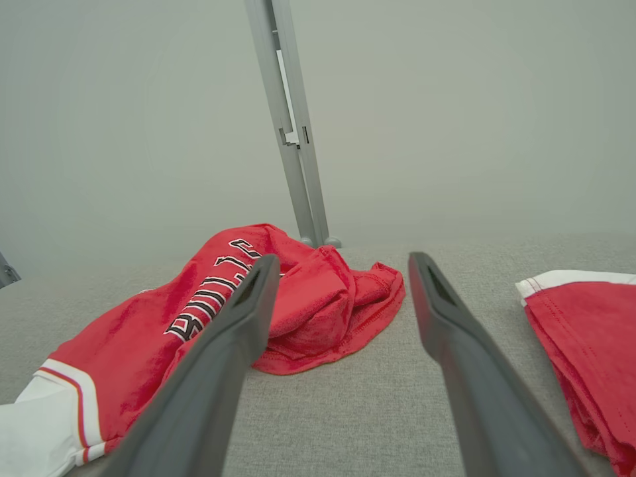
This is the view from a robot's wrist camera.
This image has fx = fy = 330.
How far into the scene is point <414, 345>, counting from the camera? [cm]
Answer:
Looks like 28.2 cm.
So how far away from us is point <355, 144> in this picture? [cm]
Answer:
About 67.4 cm from the camera.
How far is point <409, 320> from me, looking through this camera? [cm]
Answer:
Estimated at 30.9 cm.
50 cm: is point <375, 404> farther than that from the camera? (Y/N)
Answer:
N
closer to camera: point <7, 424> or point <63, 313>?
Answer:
Should be point <7, 424>.
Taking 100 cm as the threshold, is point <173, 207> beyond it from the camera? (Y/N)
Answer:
N
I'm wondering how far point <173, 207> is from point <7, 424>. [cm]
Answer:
I'd say 61.8 cm.
